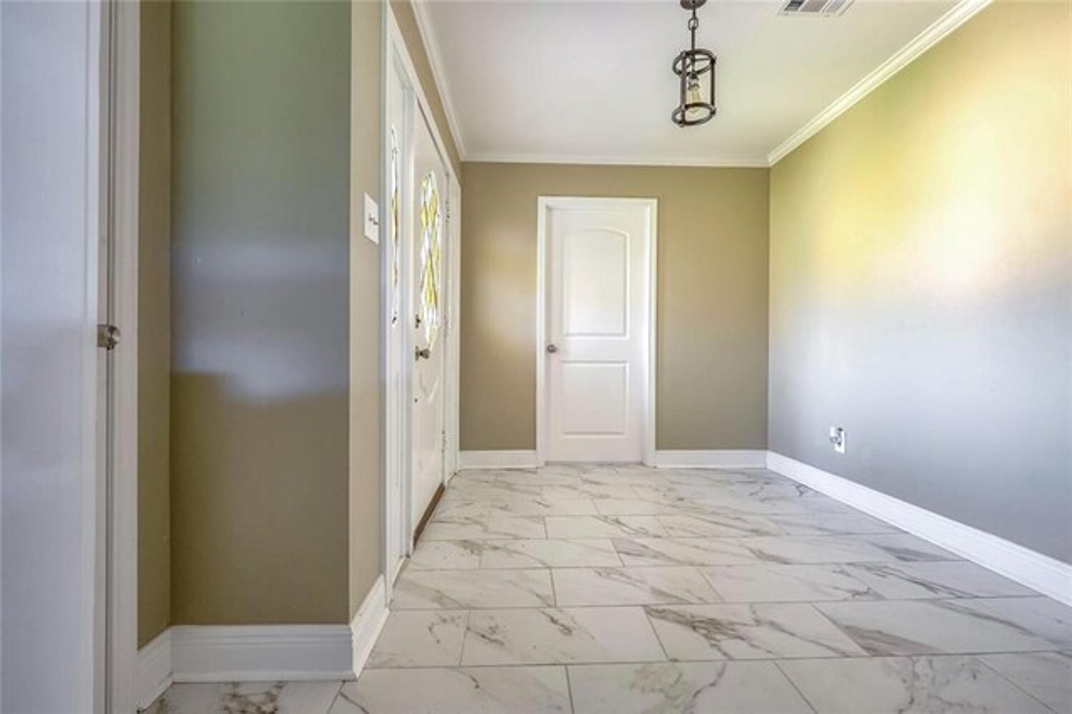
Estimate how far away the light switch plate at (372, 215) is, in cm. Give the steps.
Edge pixels: (371, 196), (371, 241)
Real size ≈ 13.2 cm
Size in pixels = 241 - 196 = 45 px
Focal length ≈ 480 px
Depth = focal length × real size / size in pixels = 480 × 13.2 / 45 = 140.8 cm
